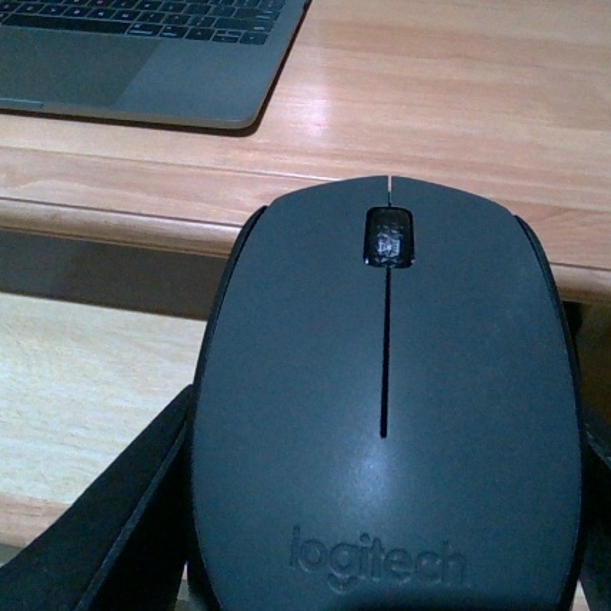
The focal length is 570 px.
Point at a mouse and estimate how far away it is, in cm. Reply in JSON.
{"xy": [387, 450], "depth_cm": 7.4}
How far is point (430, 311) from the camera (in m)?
0.09
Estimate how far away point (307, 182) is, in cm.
29.6
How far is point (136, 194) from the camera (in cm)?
29.1
